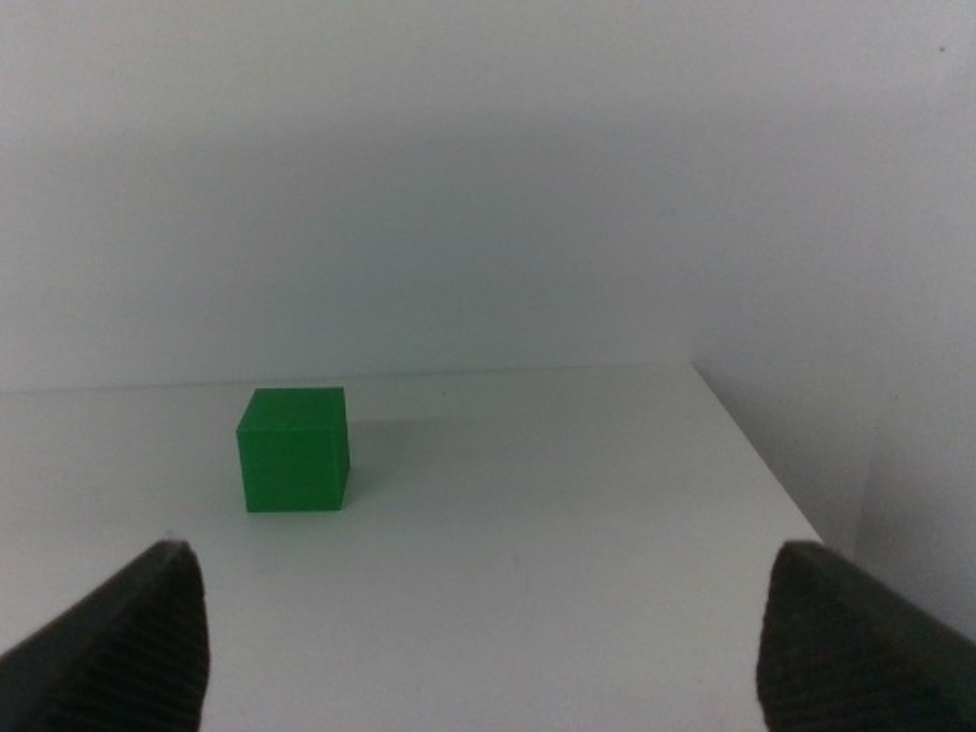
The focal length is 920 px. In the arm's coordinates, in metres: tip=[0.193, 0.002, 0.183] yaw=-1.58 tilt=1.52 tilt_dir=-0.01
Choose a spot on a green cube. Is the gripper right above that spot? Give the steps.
Green cube: at (293, 448)
Spot straight below the gripper: below the picture
Gap right in the picture ≈ -0.079 m
Gap up in the picture ≈ 0.326 m
Picture right, in the arm's axes = (cos(yaw), sin(yaw)) = (cos(-1.58), sin(-1.58)) = (-0.009, -1.000)
Picture up, in the arm's axes = (-sin(yaw), cos(yaw)) = (1.000, -0.009)
Move = gap right · picture right + gap up · picture up = -0.079 · (-0.009, -1.000) + 0.326 · (1.000, -0.009) = (0.327, 0.076) m
Goal = tip + move = (0.193, 0.002) + (0.327, 0.076) = (0.520, 0.078) m
Distance to move = √(0.327² + 0.076²) = 0.336 m
Lined up (within 0.02 m)? 0.336 ≥ 0.02, so no
